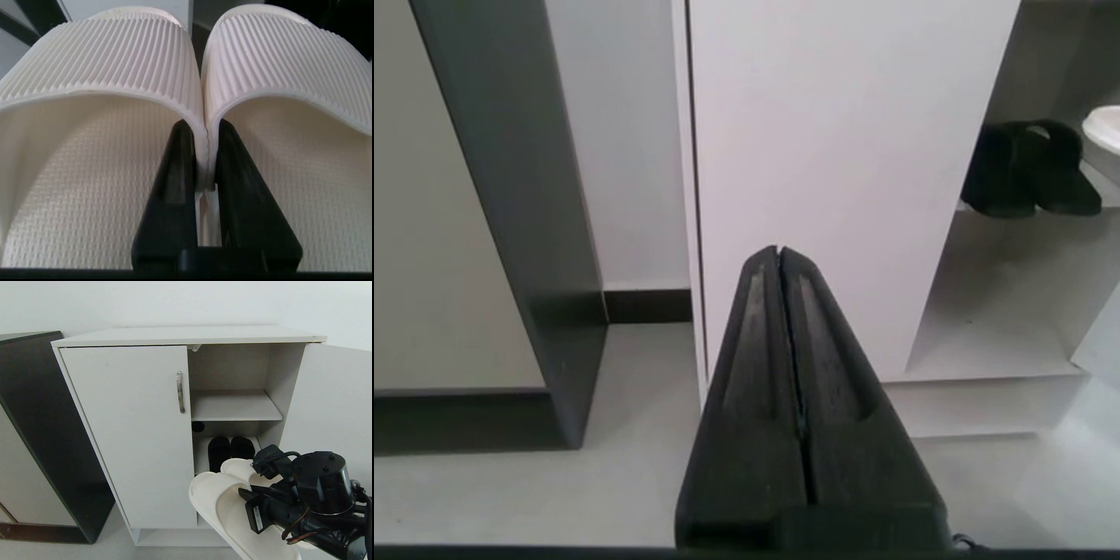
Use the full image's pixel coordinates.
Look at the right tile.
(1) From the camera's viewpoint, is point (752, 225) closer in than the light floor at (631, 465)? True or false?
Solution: True.
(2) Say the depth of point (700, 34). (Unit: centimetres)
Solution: Close to 35.4 centimetres.
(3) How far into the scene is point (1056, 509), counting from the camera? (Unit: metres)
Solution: Roughly 0.638 metres.
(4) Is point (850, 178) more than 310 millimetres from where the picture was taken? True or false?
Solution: True.
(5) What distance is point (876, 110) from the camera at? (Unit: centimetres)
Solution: Point (876, 110) sits about 40.1 centimetres away.
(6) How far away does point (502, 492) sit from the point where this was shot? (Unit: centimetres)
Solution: Roughly 62.6 centimetres.
